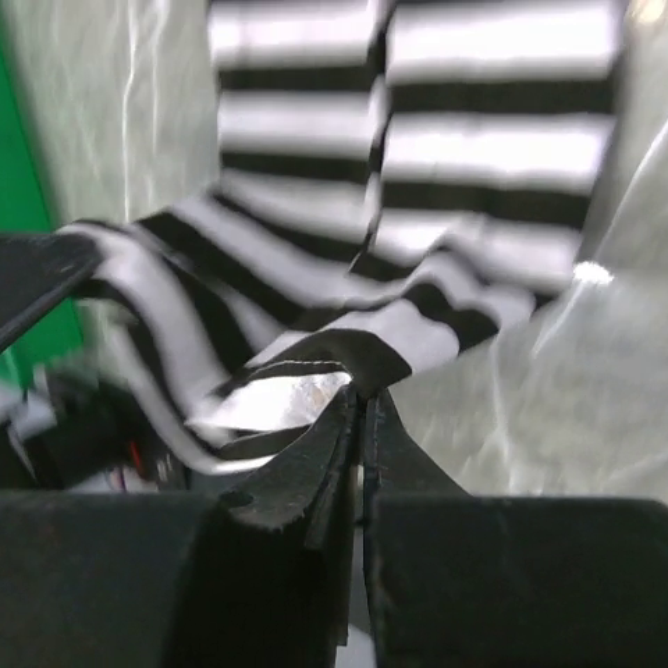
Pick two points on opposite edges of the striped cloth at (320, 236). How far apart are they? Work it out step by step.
Physical size ≈ 18.0 cm
Edge pixels: (91, 236), (579, 236)
Size in pixels = 579 - 91 = 488 px
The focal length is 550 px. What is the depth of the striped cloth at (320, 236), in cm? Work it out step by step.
Depth = focal length · physical size / size in pixels = 550 · 18.0 / 488 = 20.3 cm
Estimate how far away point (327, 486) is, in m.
0.082
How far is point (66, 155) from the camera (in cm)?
38.4
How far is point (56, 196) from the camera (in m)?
0.410
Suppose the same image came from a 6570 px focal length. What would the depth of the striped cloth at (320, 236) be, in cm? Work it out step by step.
Depth = focal length · physical size / size in pixels = 6570 · 18.0 / 488 = 242.3 cm
